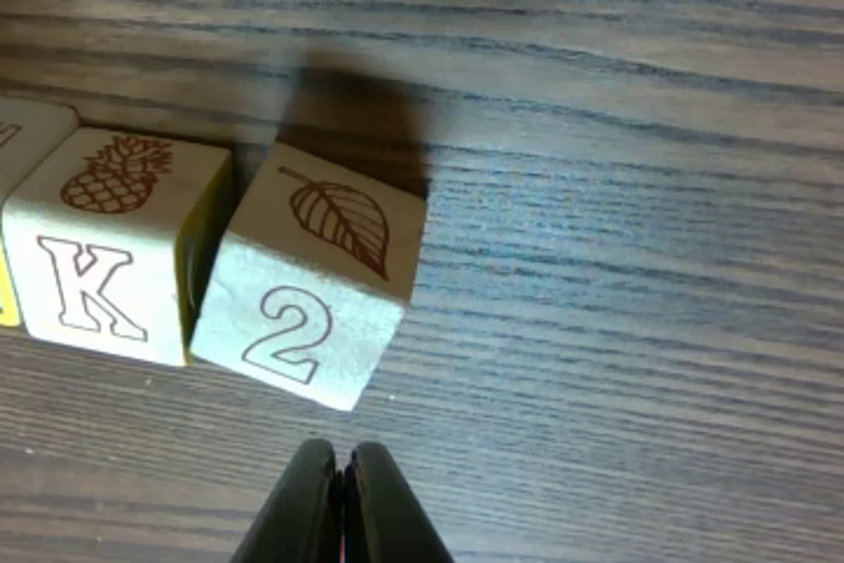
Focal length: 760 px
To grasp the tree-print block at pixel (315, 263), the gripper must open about 3 centimetres.
